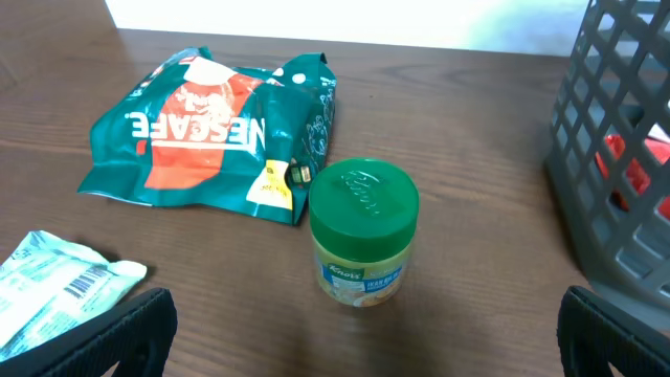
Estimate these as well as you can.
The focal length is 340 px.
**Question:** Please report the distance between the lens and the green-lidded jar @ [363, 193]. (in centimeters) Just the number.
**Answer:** 20

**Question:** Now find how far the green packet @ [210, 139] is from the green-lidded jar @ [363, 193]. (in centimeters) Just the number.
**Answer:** 16

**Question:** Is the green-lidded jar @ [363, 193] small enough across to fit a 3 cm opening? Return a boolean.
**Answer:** False

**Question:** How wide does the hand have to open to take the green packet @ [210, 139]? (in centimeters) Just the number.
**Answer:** 12

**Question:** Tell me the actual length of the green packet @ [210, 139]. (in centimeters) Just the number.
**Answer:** 20

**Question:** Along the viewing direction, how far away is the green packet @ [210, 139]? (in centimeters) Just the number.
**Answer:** 29

